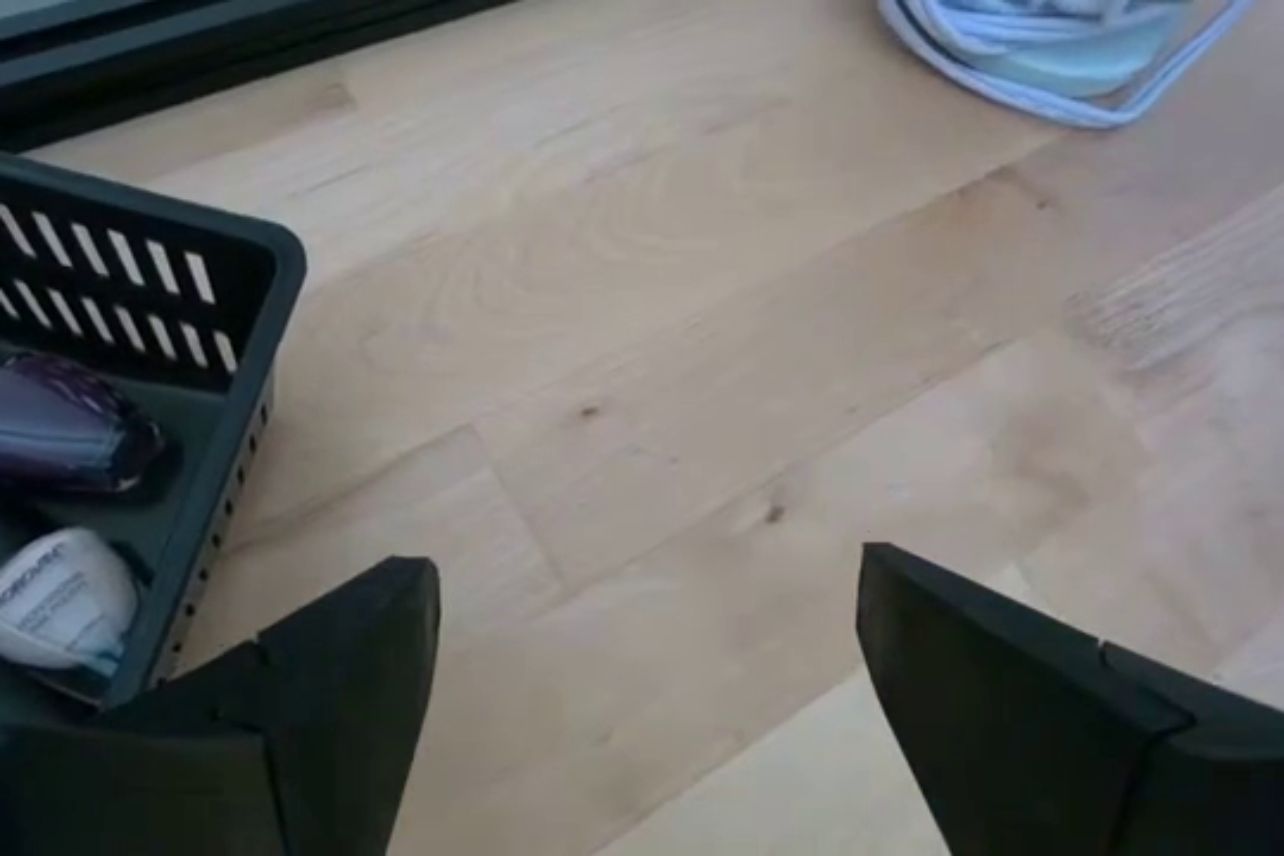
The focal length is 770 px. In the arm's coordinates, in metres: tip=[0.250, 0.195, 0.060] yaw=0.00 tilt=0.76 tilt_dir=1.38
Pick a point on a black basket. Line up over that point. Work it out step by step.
Black basket: at (67, 262)
Spot straight below the gripper: (567, 634)
Gap right in the image ≈ -0.101 m
Gap up in the image ≈ 0.061 m
Image right, in the arm's axes = (cos(yaw), sin(yaw)) = (cos(0.00), sin(0.00)) = (1.000, 0.000)
Image up, in the arm's axes = (-sin(yaw), cos(yaw)) = (0.000, 1.000)
Move = gap right * image right + gap up * image up = -0.101 * (1.000, 0.000) + 0.061 * (0.000, 1.000) = (-0.101, 0.061) m
New position = tip + move = (0.250, 0.195) + (-0.101, 0.061) = (0.149, 0.256) m
Length of the move = sqrt((-0.101)^2 + 0.061^2) = 0.118 m
Lined up before the move (within 0.02 m)? 0.118 >= 0.02, so no
